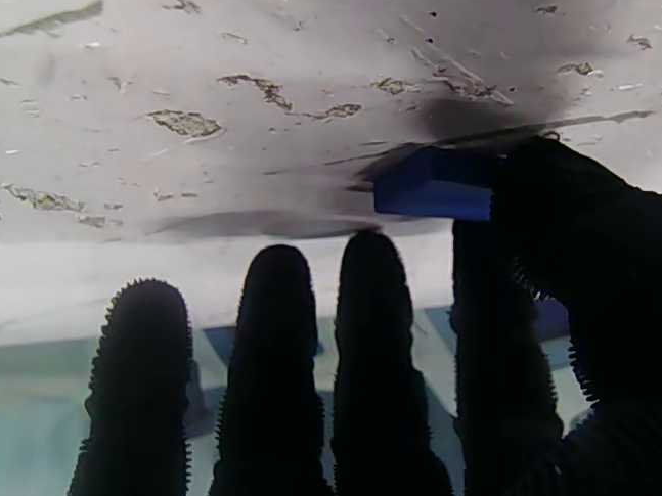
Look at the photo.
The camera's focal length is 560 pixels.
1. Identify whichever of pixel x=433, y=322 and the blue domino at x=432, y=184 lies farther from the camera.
pixel x=433, y=322
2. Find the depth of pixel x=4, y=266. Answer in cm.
Depth: 13 cm.
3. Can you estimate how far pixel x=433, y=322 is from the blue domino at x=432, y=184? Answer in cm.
Looks like 43 cm.
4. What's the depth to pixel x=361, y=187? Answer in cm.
It's about 10 cm away.
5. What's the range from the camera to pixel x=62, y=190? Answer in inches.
About 4 in.
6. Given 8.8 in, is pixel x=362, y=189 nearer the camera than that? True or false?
True.
